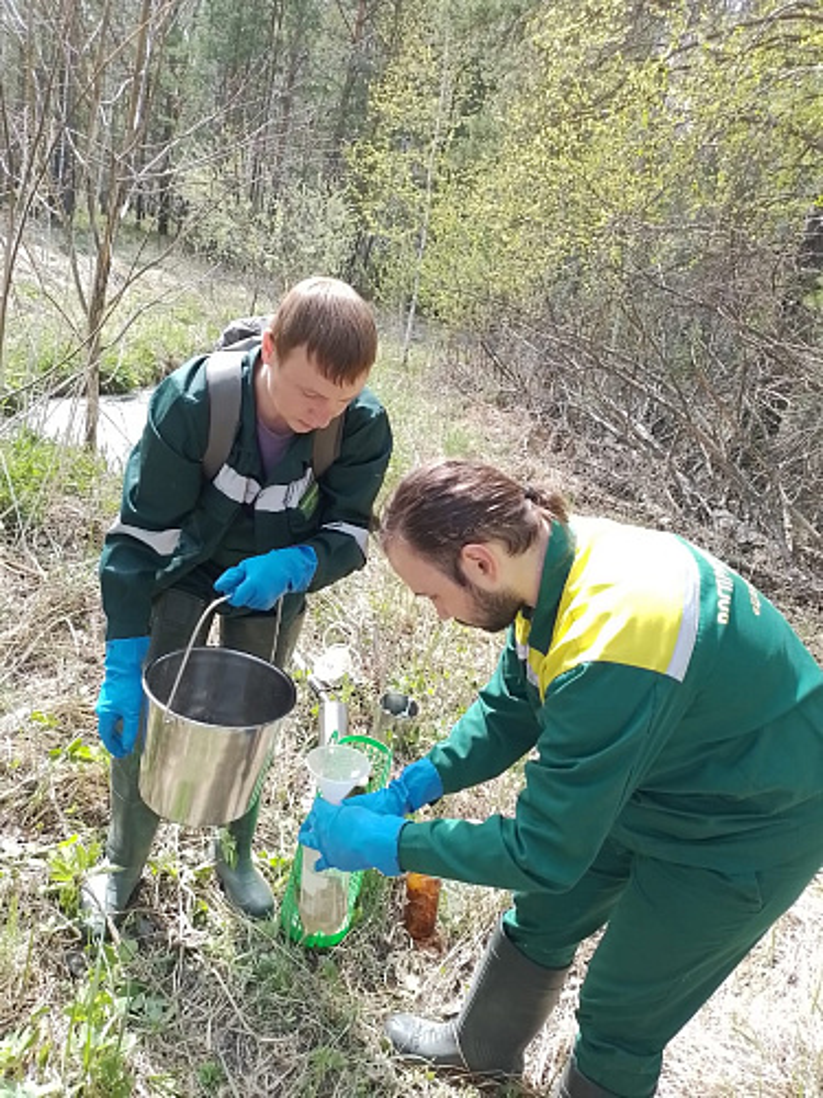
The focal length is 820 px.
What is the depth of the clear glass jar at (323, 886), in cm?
213.1
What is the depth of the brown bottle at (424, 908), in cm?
234.2
